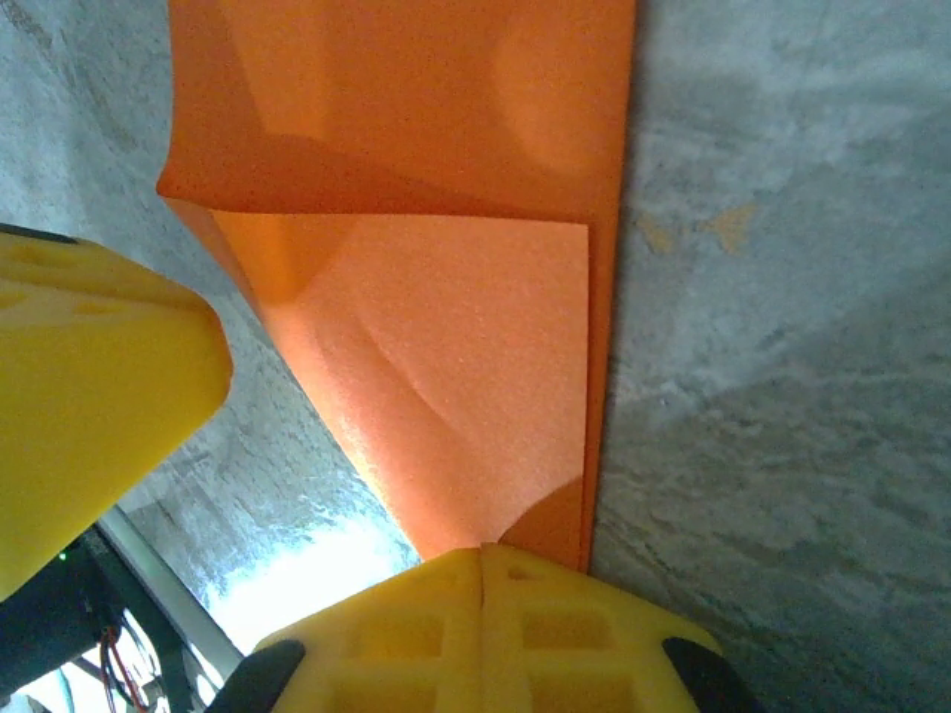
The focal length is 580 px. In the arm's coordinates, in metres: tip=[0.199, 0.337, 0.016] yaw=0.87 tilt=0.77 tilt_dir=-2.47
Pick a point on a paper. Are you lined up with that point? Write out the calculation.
Paper: at (391, 112)
Going straight down, the gripper lands at: (493, 569)
Gap right in the picture ≈ -0.013 m
Gap up in the picture ≈ 0.070 m
Picture right, in the arm's axes = (cos(yaw), sin(yaw)) = (cos(0.87), sin(0.87)) = (0.645, 0.764)
Picture up, in the arm's axes = (-sin(yaw), cos(yaw)) = (-0.764, 0.645)
Move = gap right * picture right + gap up * picture up = -0.013 * (0.645, 0.764) + 0.070 * (-0.764, 0.645) = (-0.062, 0.035) m
New position = tip + move = (0.199, 0.337) + (-0.062, 0.035) = (0.137, 0.372) m
Length of the move = sqrt((-0.062)^2 + 0.035^2) = 0.071 m
Lined up (within 0.02 m)? 0.071 >= 0.02, so no
